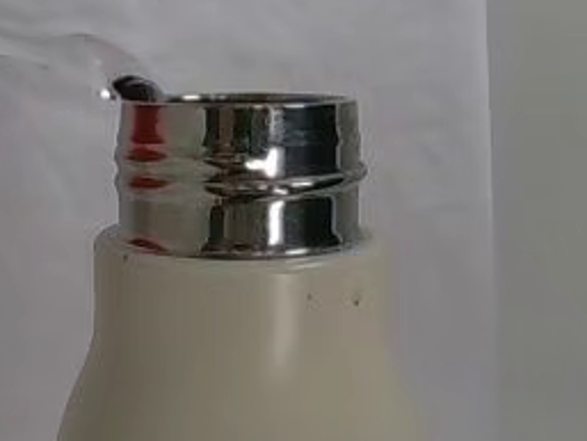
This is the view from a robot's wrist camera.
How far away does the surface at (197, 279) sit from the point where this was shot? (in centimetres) 12 cm
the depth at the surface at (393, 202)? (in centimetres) 57 cm
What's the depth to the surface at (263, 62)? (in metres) 0.59 m
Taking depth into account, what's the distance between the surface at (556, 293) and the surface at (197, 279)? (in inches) 28 in
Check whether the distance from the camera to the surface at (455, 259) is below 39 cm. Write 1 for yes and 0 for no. 0
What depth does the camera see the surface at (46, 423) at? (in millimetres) 525 mm
